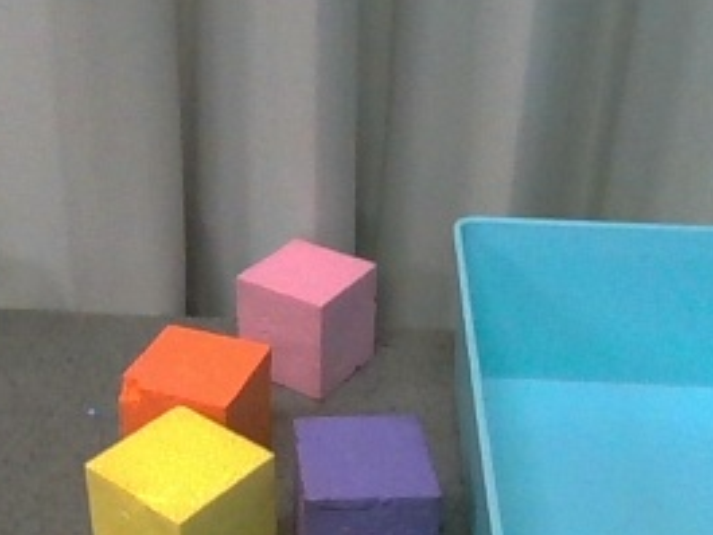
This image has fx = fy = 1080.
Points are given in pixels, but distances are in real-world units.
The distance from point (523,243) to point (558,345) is 0.069 meters.
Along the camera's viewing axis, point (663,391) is 0.641 meters out.
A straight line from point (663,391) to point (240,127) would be 0.299 meters long.
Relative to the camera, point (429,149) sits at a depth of 0.689 meters.
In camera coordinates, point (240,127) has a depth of 0.666 meters.
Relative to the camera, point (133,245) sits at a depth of 0.679 meters.
